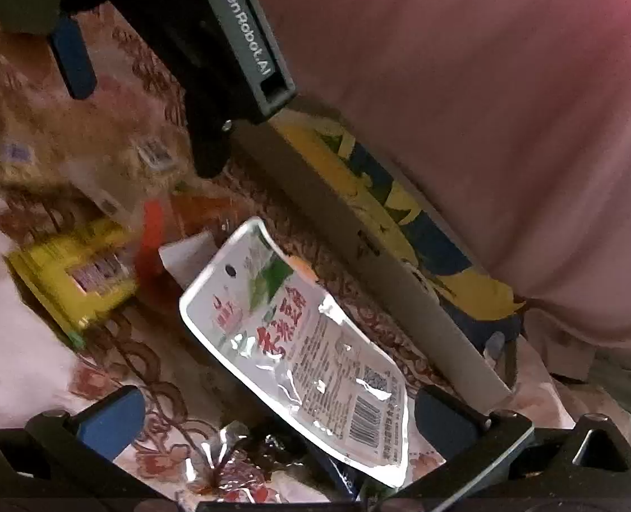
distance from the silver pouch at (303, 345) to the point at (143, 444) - 10.1 cm
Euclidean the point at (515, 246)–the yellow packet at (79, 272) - 51.9 cm
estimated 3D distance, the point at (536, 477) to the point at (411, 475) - 19.4 cm
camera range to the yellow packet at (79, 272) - 18.1 cm
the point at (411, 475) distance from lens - 23.0 cm
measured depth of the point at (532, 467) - 7.8 cm
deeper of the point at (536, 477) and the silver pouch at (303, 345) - The silver pouch at (303, 345)
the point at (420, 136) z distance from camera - 61.1 cm
